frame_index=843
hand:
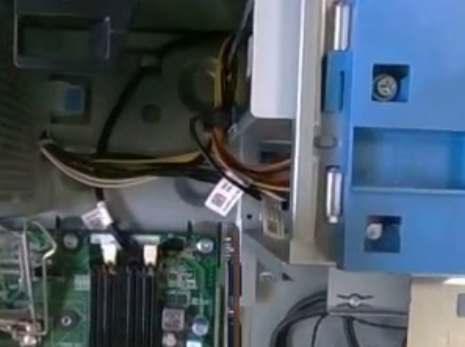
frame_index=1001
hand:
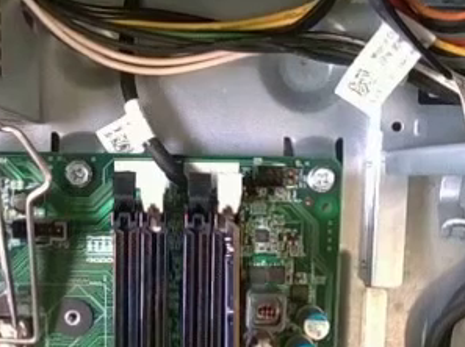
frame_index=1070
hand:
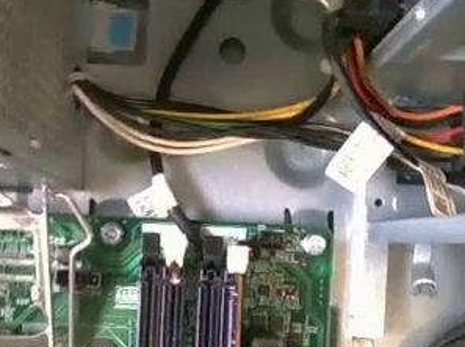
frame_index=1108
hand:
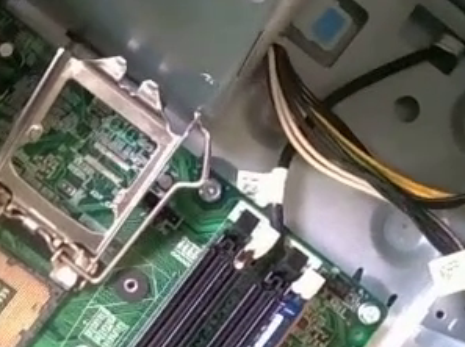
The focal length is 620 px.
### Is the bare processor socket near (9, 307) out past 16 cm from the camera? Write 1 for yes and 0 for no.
1

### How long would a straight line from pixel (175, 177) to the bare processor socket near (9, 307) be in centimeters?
They're about 7.3 cm apart.

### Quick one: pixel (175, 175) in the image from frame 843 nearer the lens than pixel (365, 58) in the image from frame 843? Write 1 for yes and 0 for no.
0

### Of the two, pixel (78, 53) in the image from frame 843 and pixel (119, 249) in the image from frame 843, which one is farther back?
That would be pixel (119, 249) in the image from frame 843.

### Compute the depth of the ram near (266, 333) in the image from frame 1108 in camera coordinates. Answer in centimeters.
19.7 cm, roughly.

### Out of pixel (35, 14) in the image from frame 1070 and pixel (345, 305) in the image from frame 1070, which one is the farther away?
pixel (345, 305) in the image from frame 1070

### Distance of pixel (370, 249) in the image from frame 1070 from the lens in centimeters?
The depth is 22.9 cm.

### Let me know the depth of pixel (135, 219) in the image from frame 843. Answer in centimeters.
About 33.8 cm from the camera.

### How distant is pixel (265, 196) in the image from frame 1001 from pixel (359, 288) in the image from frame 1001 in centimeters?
approx 4.6 cm

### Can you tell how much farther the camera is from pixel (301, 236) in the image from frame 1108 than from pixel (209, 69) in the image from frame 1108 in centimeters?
Around 8.5 cm, I think.

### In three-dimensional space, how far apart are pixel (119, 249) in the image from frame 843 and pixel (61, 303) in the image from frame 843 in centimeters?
I get 4.7 cm.

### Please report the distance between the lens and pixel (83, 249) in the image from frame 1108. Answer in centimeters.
It's about 20.9 cm away.

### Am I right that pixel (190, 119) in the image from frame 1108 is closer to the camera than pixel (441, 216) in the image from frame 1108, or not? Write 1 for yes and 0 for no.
1

